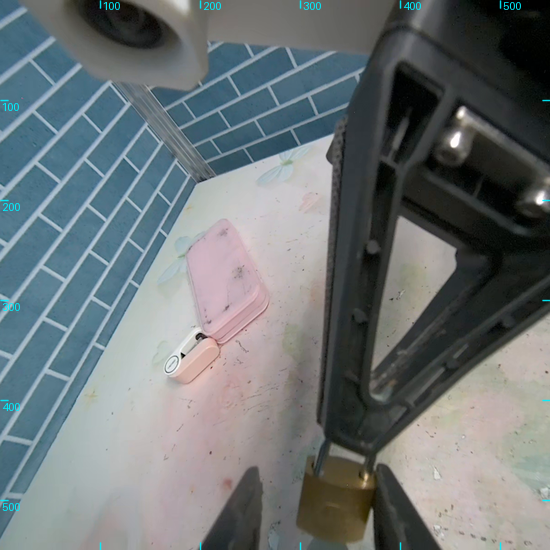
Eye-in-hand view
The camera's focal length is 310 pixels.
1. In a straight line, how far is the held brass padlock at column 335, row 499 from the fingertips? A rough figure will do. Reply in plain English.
About 1 centimetre from the held brass padlock at column 335, row 499.
